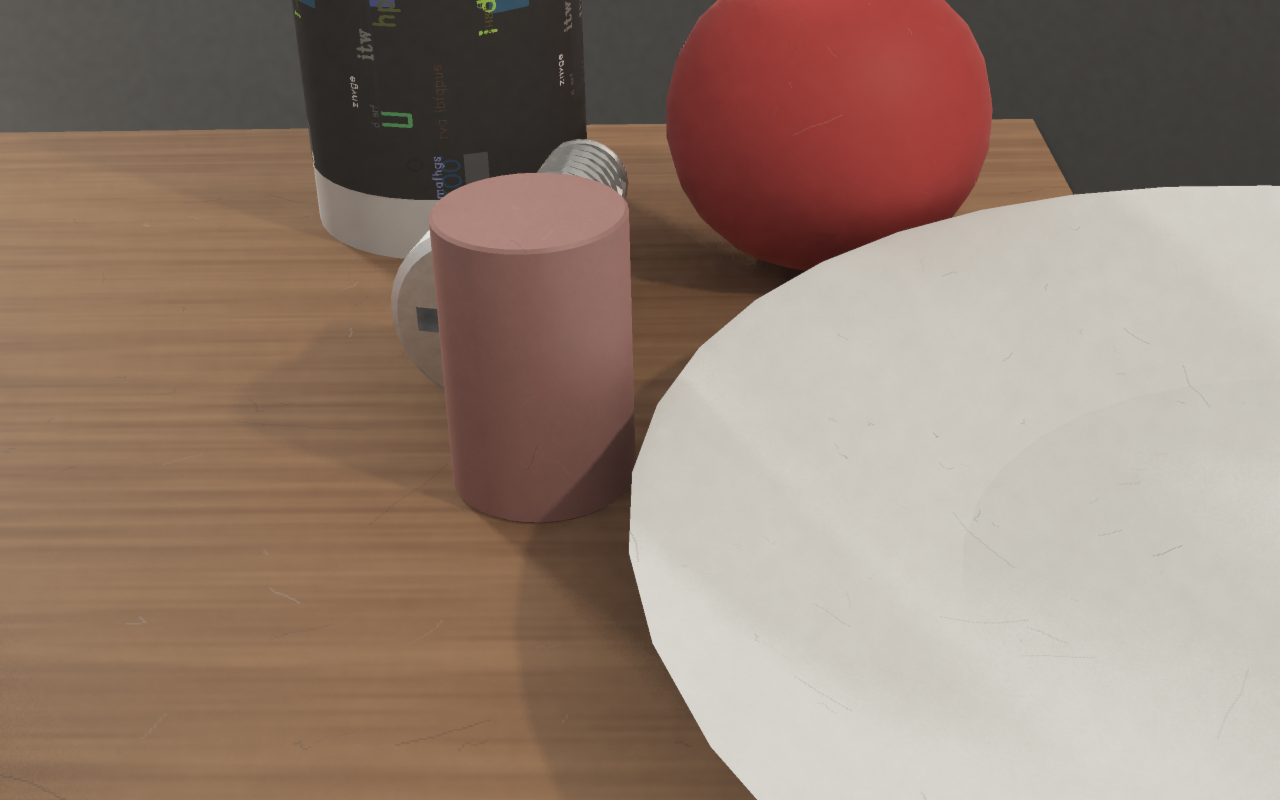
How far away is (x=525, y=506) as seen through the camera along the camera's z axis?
0.916 feet

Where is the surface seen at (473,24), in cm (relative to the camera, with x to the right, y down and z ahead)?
(-3.6, -8.1, 35.0)

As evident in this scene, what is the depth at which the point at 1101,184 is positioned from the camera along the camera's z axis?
0.41 meters

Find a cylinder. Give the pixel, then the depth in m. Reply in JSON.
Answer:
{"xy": [536, 344], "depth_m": 0.264}

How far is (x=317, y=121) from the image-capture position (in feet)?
1.23

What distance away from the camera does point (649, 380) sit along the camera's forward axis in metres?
0.32

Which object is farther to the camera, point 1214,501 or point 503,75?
point 503,75

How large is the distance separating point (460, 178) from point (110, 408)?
0.09 m

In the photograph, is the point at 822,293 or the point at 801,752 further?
the point at 822,293

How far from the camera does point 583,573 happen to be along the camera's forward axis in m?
0.27

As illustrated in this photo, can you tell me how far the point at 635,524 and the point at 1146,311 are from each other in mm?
135

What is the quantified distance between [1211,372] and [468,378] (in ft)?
0.47

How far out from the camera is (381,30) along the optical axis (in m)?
0.35

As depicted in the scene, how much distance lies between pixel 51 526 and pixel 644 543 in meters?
0.11

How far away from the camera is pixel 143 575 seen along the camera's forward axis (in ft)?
0.89

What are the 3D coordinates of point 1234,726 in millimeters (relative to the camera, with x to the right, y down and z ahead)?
(83, 45, 227)

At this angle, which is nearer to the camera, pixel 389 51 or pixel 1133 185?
pixel 389 51

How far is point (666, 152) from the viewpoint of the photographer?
0.43 metres
